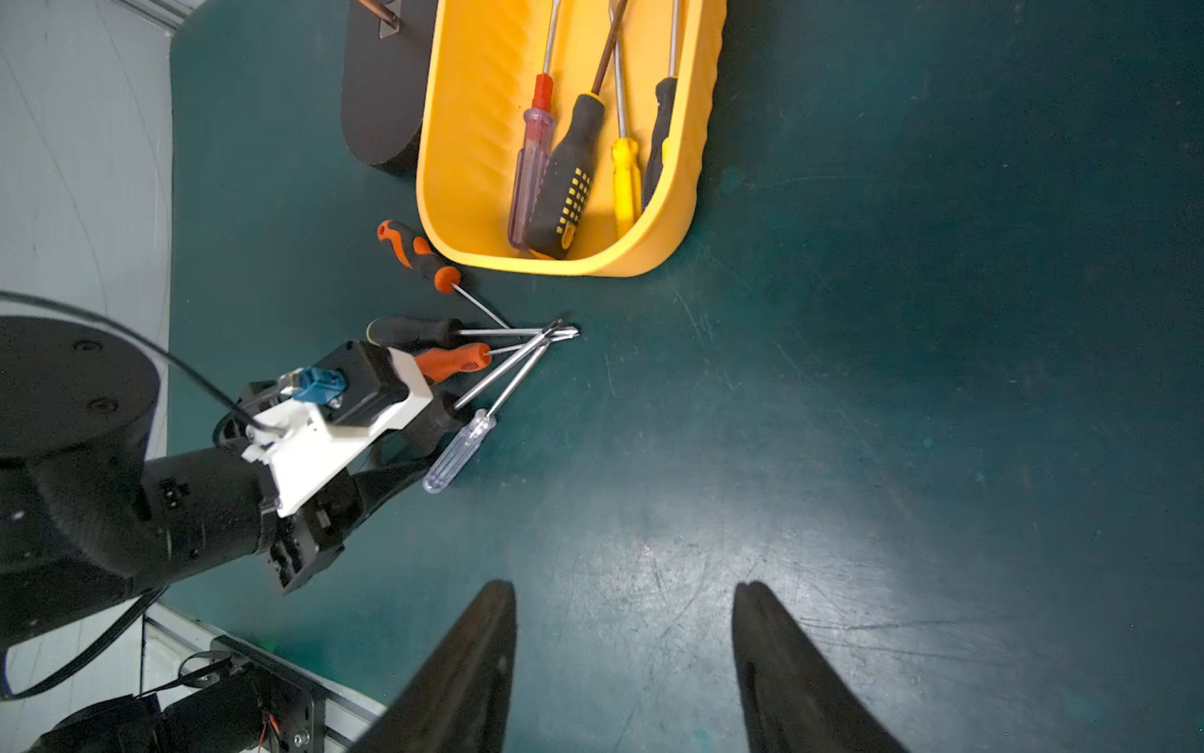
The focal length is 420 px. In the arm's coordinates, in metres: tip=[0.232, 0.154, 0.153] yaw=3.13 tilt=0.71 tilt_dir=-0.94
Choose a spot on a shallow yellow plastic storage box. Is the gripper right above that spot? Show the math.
Shallow yellow plastic storage box: at (491, 35)
Spot straight below the gripper: (735, 495)
Offset right in the image ~ -0.137 m
Offset up in the image ~ 0.264 m
Image right, in the arm's axes = (cos(yaw), sin(yaw)) = (cos(3.13), sin(3.13)) = (-1.000, 0.012)
Image up, in the arm's axes = (-sin(yaw), cos(yaw)) = (-0.012, -1.000)
Move = offset right * image right + offset up * image up = -0.137 * (-1.000, 0.012) + 0.264 * (-0.012, -1.000) = (0.134, -0.266) m
New position = tip + move = (0.232, 0.154) + (0.134, -0.266) = (0.366, -0.112) m
Length of the move = sqrt(0.134**2 + (-0.266)**2) = 0.298 m
Lined up (within 0.02 m)? 0.298 >= 0.02, so no
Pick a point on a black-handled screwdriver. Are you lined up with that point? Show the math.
Black-handled screwdriver: at (566, 186)
Spot straight below the gripper: (735, 495)
Offset right in the image ~ -0.092 m
Offset up in the image ~ 0.170 m
Image right, in the arm's axes = (cos(yaw), sin(yaw)) = (cos(3.13), sin(3.13)) = (-1.000, 0.012)
Image up, in the arm's axes = (-sin(yaw), cos(yaw)) = (-0.012, -1.000)
Move = offset right * image right + offset up * image up = -0.092 * (-1.000, 0.012) + 0.170 * (-0.012, -1.000) = (0.090, -0.171) m
New position = tip + move = (0.232, 0.154) + (0.090, -0.171) = (0.322, -0.017) m
Length of the move = sqrt(0.090**2 + (-0.171)**2) = 0.193 m
Lined up (within 0.02 m)? 0.193 >= 0.02, so no
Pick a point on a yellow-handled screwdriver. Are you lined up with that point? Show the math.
Yellow-handled screwdriver: at (624, 152)
Spot straight below the gripper: (735, 495)
Offset right in the image ~ -0.055 m
Offset up in the image ~ 0.182 m
Image right, in the arm's axes = (cos(yaw), sin(yaw)) = (cos(3.13), sin(3.13)) = (-1.000, 0.012)
Image up, in the arm's axes = (-sin(yaw), cos(yaw)) = (-0.012, -1.000)
Move = offset right * image right + offset up * image up = -0.055 * (-1.000, 0.012) + 0.182 * (-0.012, -1.000) = (0.053, -0.183) m
New position = tip + move = (0.232, 0.154) + (0.053, -0.183) = (0.285, -0.029) m
Length of the move = sqrt(0.053**2 + (-0.183)**2) = 0.191 m
Lined up (within 0.02 m)? 0.191 >= 0.02, so no
